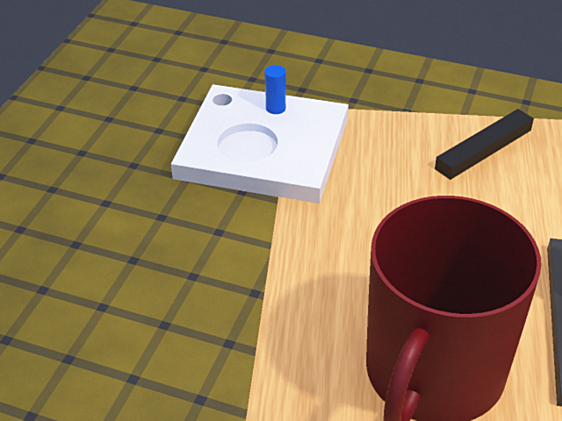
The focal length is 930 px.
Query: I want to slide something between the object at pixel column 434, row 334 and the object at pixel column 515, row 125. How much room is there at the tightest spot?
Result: 13.8 cm
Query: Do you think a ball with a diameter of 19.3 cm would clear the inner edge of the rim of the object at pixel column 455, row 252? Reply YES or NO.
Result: NO
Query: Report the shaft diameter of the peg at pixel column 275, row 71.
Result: 1.7 cm
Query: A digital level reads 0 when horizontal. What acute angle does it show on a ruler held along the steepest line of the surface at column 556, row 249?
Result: 1 degree
